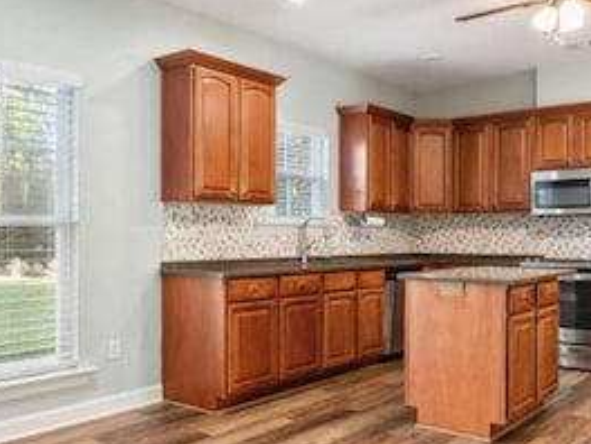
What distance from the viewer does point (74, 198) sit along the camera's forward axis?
4084 mm

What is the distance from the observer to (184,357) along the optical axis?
14.4 feet

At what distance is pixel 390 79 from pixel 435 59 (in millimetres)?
881

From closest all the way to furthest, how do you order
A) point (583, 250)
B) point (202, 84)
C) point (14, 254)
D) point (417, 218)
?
point (14, 254) → point (202, 84) → point (583, 250) → point (417, 218)

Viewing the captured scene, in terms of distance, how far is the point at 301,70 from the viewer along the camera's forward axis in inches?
236

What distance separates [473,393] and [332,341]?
1.65 metres

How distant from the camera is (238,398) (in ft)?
14.0

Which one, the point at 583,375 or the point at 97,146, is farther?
the point at 583,375

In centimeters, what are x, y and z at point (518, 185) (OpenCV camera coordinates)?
(226, -36, 642)

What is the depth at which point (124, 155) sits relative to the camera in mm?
4383

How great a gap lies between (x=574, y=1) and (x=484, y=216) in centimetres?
339

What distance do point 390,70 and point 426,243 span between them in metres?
2.09

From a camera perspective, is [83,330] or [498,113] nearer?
[83,330]

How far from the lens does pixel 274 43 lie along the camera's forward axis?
18.7 feet

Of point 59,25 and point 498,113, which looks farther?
point 498,113

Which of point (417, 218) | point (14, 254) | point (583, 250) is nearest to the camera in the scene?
point (14, 254)

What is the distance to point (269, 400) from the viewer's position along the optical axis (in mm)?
4481

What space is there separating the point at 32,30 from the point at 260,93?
1.71 metres

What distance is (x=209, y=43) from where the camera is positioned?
507cm

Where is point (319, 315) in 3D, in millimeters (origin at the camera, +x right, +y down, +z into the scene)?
(191, 741, 4973)

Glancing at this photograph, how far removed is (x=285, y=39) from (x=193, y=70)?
1.43 meters

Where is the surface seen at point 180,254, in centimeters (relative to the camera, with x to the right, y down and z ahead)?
(-86, 25, 478)

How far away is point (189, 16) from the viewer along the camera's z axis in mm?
4889
